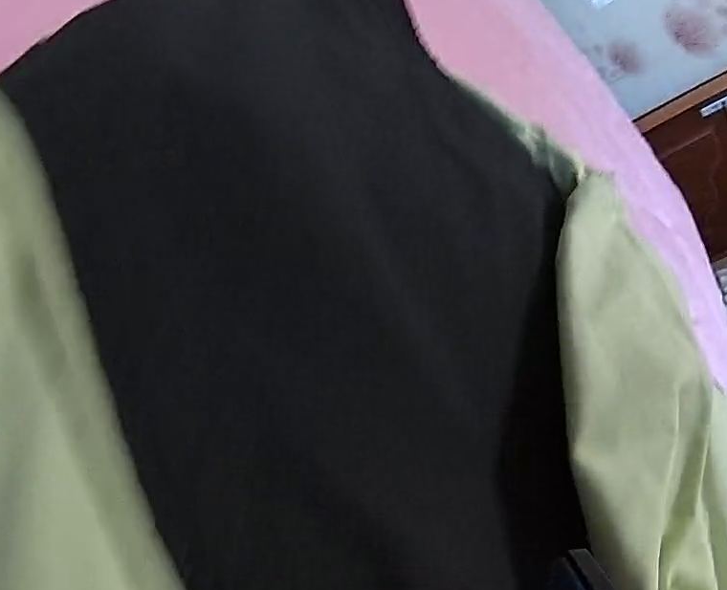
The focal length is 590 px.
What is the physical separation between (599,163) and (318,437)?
1.980 ft

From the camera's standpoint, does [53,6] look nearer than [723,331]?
Yes

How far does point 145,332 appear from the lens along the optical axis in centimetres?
10.2

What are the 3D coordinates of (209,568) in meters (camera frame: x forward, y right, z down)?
(0.092, -0.027, 0.047)

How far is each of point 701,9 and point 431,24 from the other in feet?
6.456

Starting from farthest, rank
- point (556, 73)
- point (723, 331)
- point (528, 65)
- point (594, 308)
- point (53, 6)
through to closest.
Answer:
point (723, 331), point (556, 73), point (528, 65), point (594, 308), point (53, 6)

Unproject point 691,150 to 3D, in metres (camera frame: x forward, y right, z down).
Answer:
(2.593, 1.635, -0.794)

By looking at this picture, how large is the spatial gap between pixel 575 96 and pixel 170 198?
2.509 feet

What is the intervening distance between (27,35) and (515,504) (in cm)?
17.6

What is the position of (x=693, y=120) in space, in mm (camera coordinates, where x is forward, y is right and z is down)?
(2500, 1606, -930)

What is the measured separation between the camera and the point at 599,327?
19.2 cm

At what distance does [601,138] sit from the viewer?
76.1 centimetres

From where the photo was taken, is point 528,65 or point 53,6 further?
point 528,65

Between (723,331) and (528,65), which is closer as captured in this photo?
(528,65)

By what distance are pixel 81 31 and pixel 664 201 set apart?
115.6cm

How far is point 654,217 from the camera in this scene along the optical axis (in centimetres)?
84.2

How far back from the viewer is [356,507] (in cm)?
11.1

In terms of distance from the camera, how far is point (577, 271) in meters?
0.207

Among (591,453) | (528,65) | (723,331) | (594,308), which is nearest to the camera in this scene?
(591,453)

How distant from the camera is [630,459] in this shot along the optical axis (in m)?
0.162

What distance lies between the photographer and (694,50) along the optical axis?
179.2 cm

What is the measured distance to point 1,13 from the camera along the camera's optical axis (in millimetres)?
116

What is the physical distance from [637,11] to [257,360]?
222.3 centimetres
